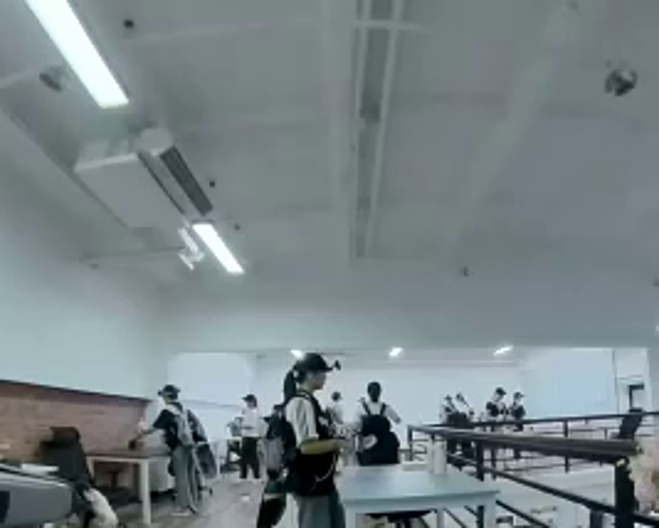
Straight-line distance, point (376,62) to point (132,275) in metres?
Answer:
~4.04 m
How far off is point (287,23) from point (85,136) in metres?
Answer:
It's about 1.84 m.
Give an estimate of the distance between point (314,447) and point (635,166). I need it in metres.
Answer:
I get 3.88 m.
Guess how far point (132,275) is from the lens. I need it in metres.
Answer:
4.90 m.
From the camera, how far is point (314,447) in metres?
Answer:
I'd estimate 1.89 m.
In terms of depth, which comes first from the camera: point (635,166) or point (287,23)?
Answer:
Point (287,23), by the look of it.
What depth does the camera see point (477,223) at in metres?
Answer:
4.22 m, roughly.
